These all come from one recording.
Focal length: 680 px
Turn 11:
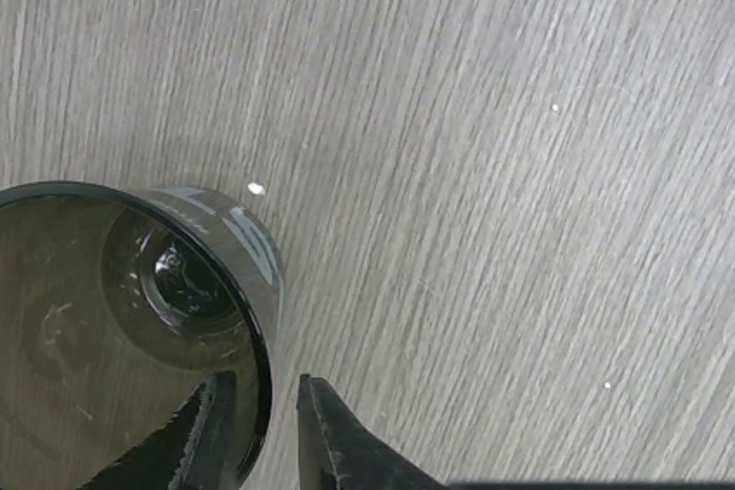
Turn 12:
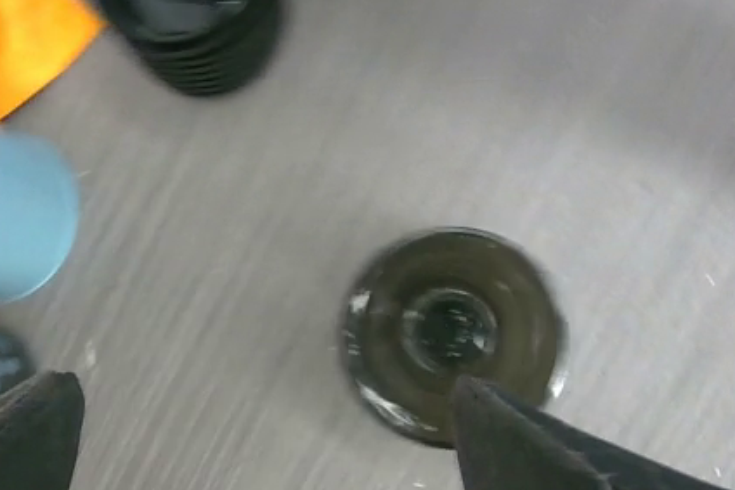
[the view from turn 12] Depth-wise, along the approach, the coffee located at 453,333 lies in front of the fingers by 134 mm.
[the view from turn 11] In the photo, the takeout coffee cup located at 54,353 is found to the left of the gripper.
